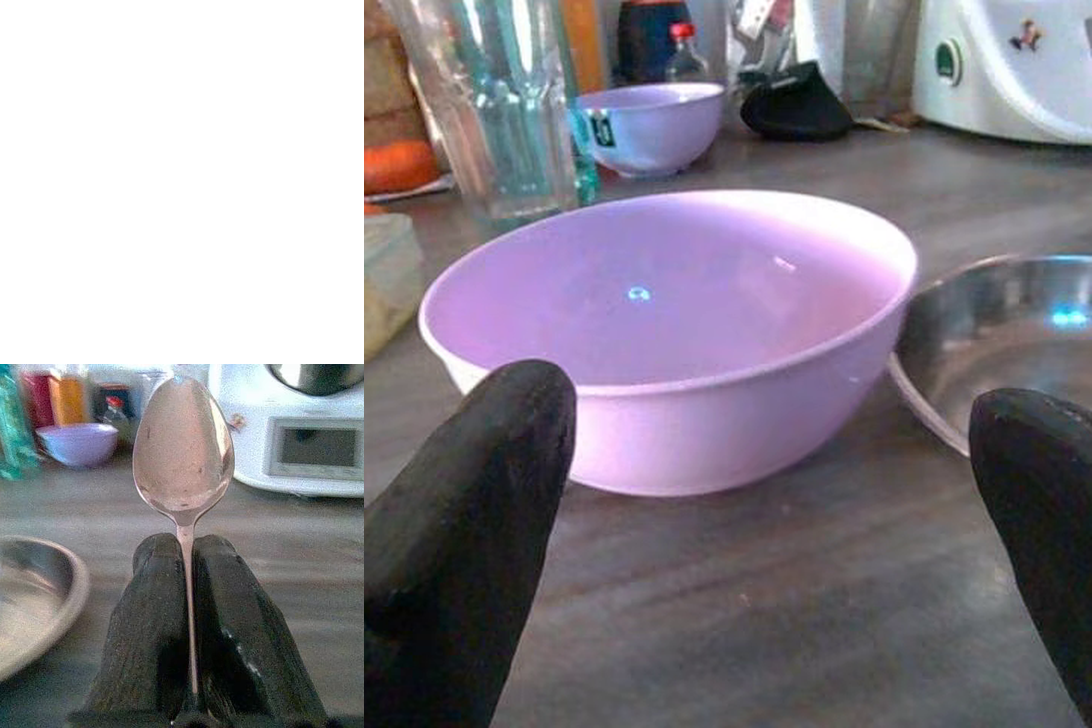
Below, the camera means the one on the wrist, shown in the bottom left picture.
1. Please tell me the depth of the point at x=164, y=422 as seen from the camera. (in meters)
0.118 m
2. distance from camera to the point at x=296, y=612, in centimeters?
21.5 cm
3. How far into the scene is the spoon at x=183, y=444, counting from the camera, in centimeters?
11.8 cm
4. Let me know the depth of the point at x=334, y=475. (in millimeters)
374 mm
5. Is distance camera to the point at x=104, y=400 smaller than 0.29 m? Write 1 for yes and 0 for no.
0
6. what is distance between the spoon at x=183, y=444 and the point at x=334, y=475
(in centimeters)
31.5 cm
